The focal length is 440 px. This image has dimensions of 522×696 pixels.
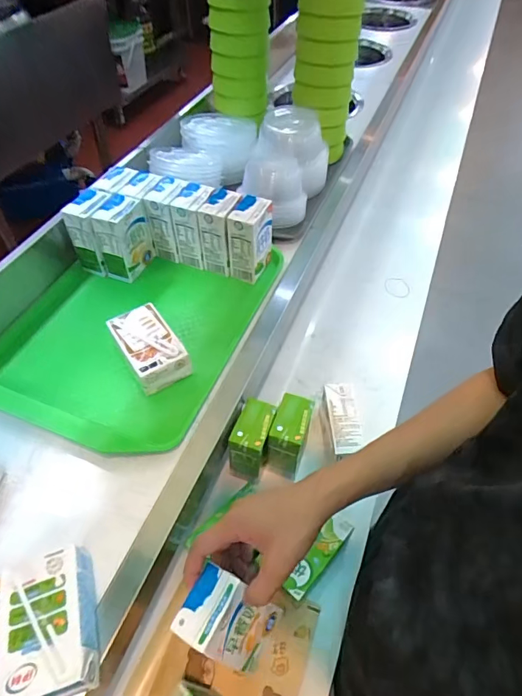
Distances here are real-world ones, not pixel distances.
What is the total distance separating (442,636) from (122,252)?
1.883ft

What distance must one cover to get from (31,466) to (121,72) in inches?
98.43

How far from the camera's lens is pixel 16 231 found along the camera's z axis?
163.9 cm

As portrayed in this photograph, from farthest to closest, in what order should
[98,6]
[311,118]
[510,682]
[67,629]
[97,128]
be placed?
[97,128], [98,6], [311,118], [67,629], [510,682]

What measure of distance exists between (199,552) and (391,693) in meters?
0.19

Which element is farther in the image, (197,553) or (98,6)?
(98,6)

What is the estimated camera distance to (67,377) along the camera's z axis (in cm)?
56.6

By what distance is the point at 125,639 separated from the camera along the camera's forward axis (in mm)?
488

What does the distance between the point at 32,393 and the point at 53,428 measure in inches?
2.73

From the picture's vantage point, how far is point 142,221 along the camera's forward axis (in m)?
0.65

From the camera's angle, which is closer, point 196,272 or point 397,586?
point 397,586

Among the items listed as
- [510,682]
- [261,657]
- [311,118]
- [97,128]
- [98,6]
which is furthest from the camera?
[97,128]

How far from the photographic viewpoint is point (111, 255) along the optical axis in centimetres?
64.1

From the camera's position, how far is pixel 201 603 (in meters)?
0.39

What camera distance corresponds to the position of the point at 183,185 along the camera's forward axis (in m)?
0.65

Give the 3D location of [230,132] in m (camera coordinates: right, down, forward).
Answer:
(-0.056, -0.402, 0.825)

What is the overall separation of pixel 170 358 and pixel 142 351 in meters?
0.04

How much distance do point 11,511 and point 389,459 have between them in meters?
0.39

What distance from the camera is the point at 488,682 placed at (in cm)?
21.6

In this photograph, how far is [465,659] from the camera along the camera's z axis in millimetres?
232

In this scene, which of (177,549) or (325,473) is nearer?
(325,473)

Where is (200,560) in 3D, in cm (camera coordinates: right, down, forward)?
(-5.5, 19.4, 40.3)

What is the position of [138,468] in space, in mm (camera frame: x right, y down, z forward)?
(-136, 134, 490)
